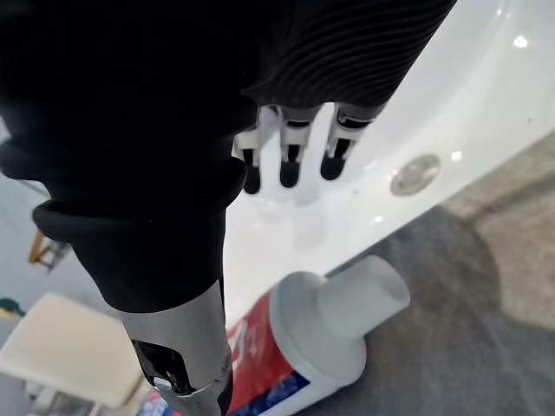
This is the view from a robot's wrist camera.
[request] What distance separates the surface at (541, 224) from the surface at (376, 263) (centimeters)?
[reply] 8.5 cm.
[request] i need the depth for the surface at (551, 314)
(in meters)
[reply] 0.088 m.
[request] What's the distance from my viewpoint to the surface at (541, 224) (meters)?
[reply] 0.109 m.
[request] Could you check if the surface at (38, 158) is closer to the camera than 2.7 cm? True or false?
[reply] False.
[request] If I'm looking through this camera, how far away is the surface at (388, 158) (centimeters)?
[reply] 34.0 cm.
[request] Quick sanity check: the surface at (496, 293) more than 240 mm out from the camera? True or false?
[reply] False.
